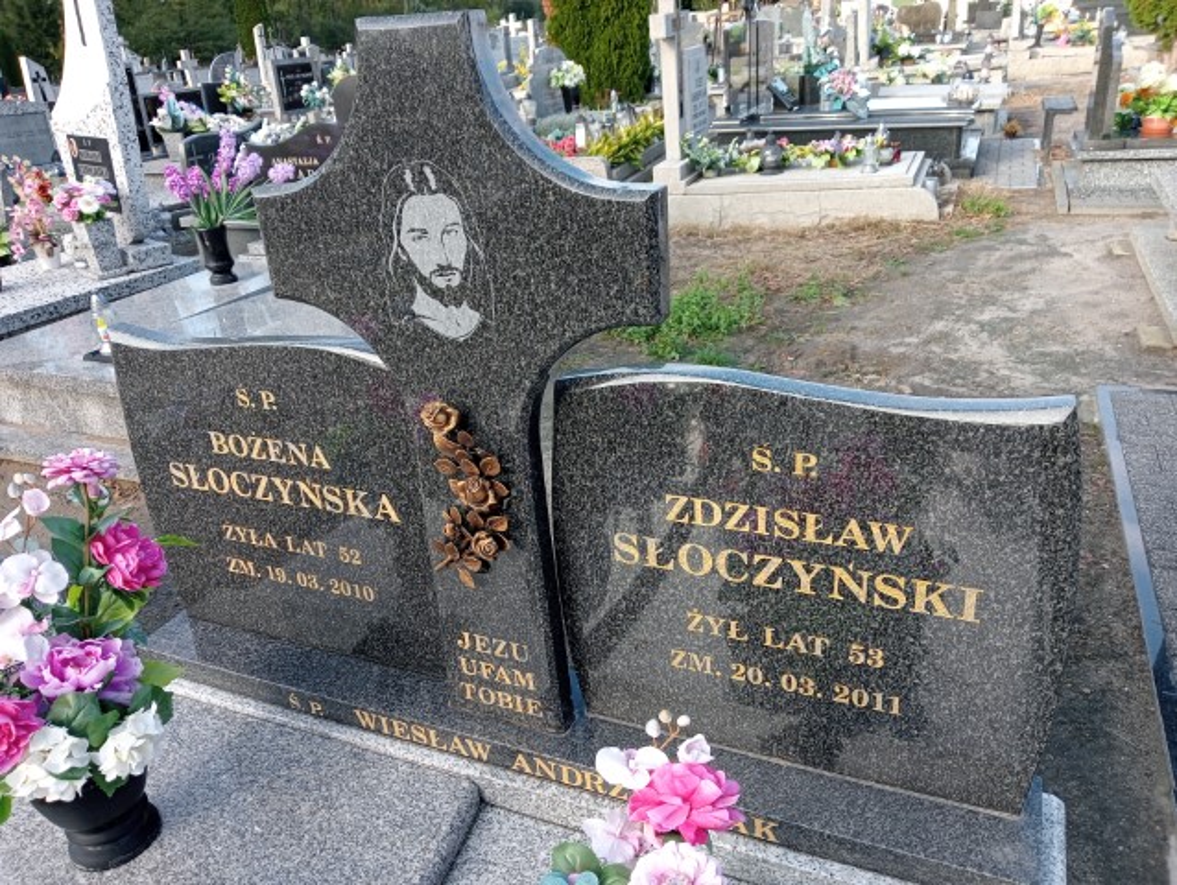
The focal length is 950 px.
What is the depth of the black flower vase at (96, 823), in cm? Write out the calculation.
Endpoints: (36, 810), (146, 775)
Real size ≈ 18.0 cm
Size in pixels = √((146 − 36)² + (810 − 775)²) = 115 px
Depth = focal length × real size / size in pixels = 950 × 18.0 / 115 = 148.7 cm
